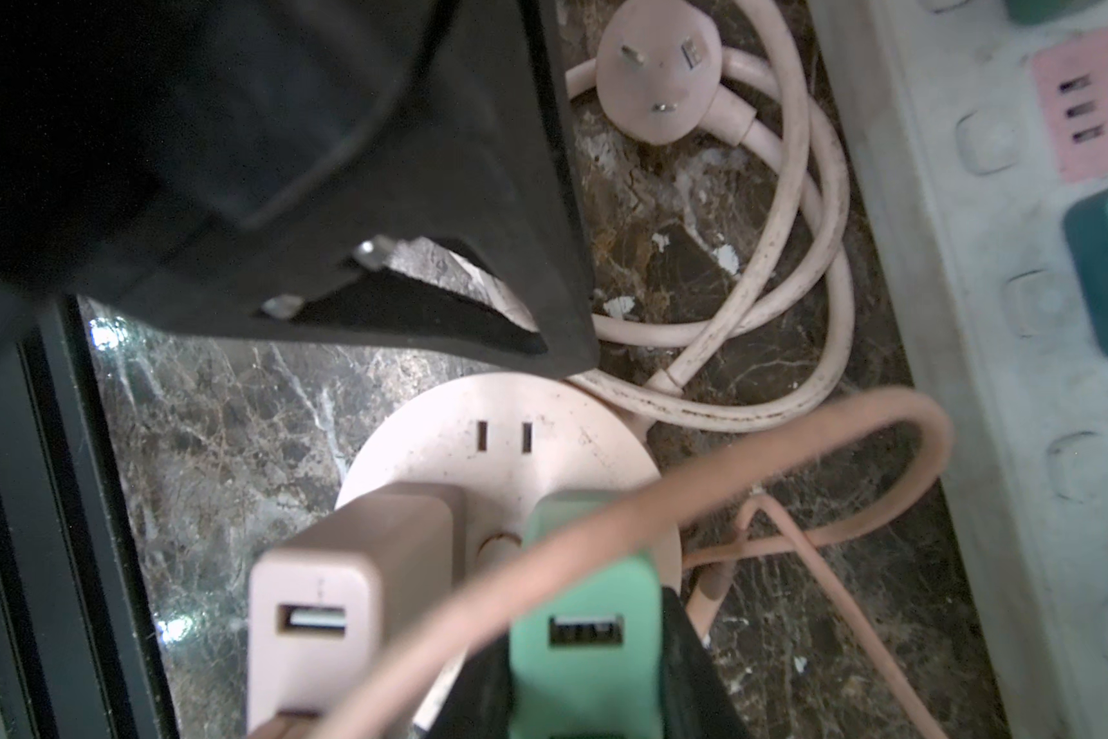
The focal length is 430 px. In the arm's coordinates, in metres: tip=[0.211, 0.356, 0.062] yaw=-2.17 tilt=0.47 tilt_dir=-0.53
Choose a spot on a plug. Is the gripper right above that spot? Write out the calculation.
Plug: at (658, 55)
Going straight down, the gripper lands at: (582, 614)
Offset right in the image ≈ 0.022 m
Offset up in the image ≈ 0.135 m
Image right, in the arm's axes = (cos(yaw), sin(yaw)) = (cos(-2.17), sin(-2.17)) = (-0.564, -0.826)
Image up, in the arm's axes = (-sin(yaw), cos(yaw)) = (0.826, -0.564)
Move = offset right × image right + offset up × image up = 0.022 × (-0.564, -0.826) + 0.135 × (0.826, -0.564) = (0.099, -0.094) m
New position = tip + move = (0.211, 0.356) + (0.099, -0.094) = (0.310, 0.262) m
Length of the move = √(0.099² + (-0.094)²) = 0.137 m
Lined up (within 0.02 m)? 0.137 ≥ 0.02, so no
